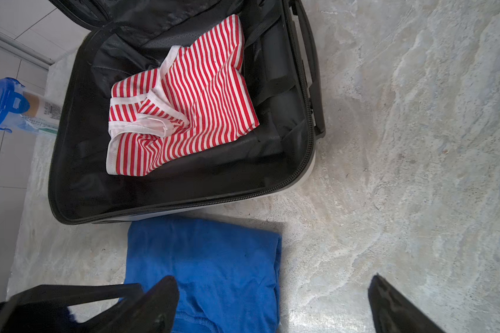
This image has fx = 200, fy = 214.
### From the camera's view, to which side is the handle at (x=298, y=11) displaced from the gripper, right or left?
Right.

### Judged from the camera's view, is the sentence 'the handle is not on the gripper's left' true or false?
True.

